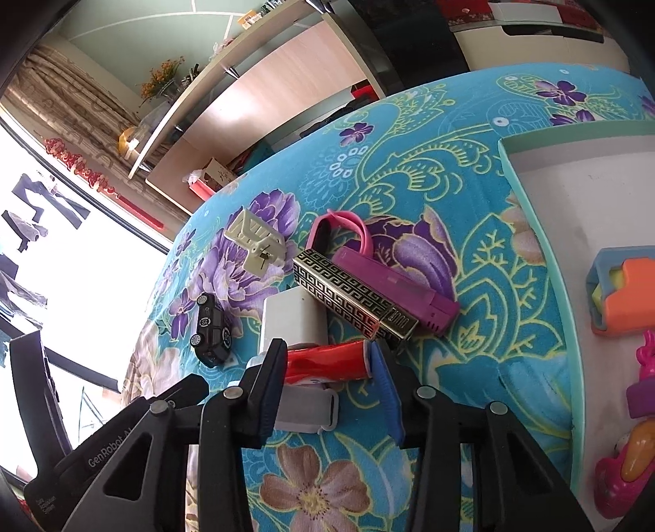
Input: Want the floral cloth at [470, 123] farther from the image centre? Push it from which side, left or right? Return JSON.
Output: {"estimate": "left"}
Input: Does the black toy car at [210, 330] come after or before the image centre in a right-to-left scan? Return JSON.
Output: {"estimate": "after"}
